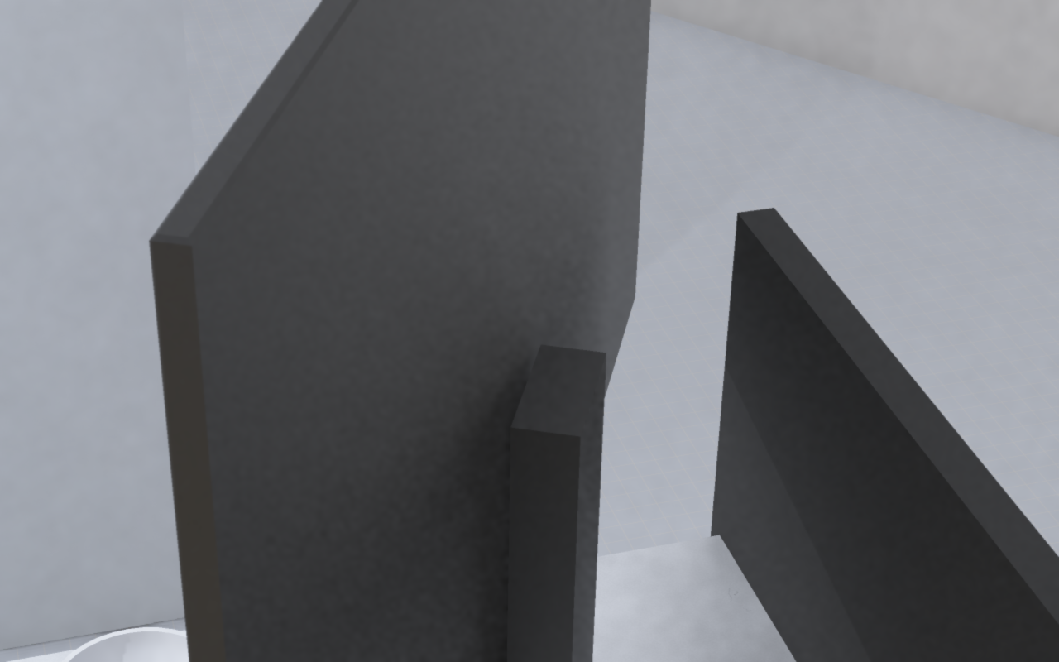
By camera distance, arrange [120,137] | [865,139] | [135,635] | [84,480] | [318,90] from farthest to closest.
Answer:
[865,139] → [84,480] → [120,137] → [135,635] → [318,90]

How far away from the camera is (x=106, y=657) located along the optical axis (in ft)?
3.329

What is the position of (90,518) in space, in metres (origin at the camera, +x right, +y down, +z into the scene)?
(-0.436, 0.186, 2.036)

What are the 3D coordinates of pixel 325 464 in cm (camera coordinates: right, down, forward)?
(-4.7, 3.1, 47.6)

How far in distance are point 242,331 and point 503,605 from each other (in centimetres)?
38.3

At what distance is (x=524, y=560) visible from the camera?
75.3cm

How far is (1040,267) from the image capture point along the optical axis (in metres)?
2.779

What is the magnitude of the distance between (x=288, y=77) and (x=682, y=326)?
2.233 meters

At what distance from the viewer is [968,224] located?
9.436 ft

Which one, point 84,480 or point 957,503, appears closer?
point 957,503

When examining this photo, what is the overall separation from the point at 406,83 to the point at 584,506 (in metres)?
0.280

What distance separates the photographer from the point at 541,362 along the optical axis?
75.7cm

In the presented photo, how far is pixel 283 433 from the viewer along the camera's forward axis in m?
0.437

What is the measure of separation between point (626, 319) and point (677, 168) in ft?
6.459

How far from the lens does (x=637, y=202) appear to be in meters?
1.038

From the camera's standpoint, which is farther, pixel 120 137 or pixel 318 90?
pixel 120 137

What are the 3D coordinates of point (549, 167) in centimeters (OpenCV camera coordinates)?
(0.7, -6.0, 74.7)

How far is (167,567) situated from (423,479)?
5.107 feet

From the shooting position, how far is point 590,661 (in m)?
0.837

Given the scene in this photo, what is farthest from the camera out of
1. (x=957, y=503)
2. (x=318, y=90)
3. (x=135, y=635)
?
(x=135, y=635)

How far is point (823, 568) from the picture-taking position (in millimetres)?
985

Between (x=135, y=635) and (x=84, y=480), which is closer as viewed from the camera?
(x=135, y=635)

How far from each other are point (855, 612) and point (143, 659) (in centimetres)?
35.1
